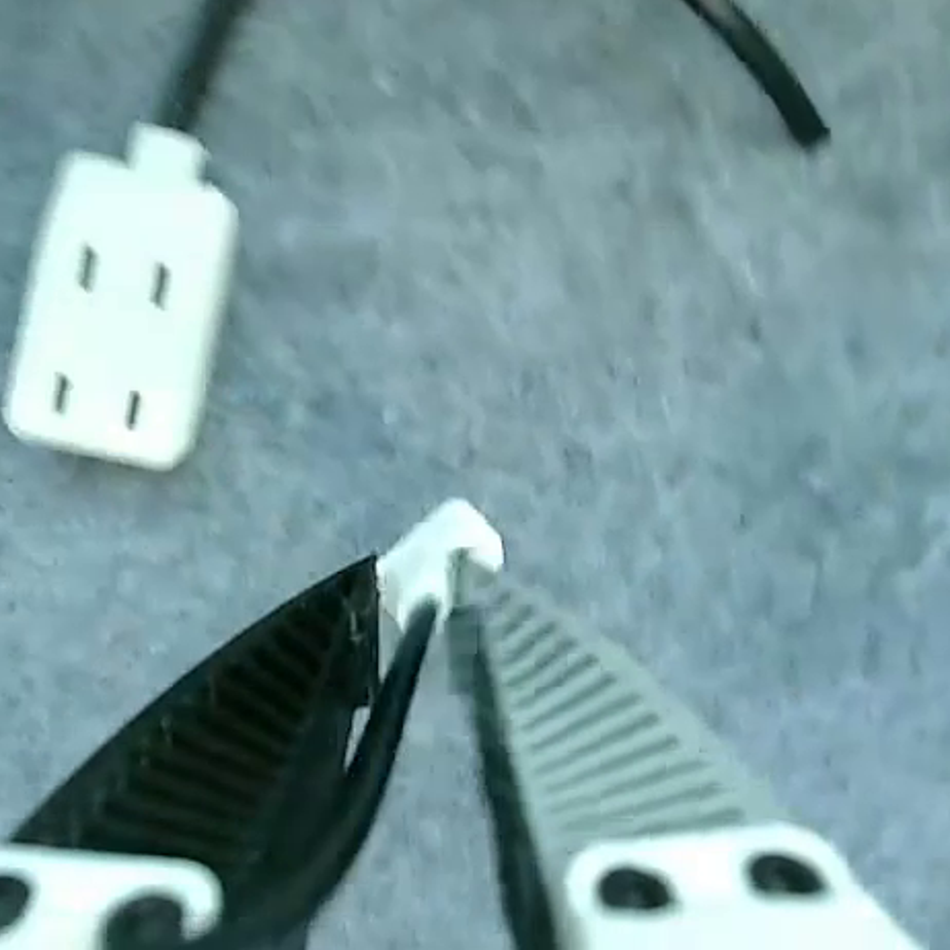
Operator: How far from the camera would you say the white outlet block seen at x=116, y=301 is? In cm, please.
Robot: Approximately 15.4cm
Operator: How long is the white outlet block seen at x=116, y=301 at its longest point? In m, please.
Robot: Approximately 0.056m
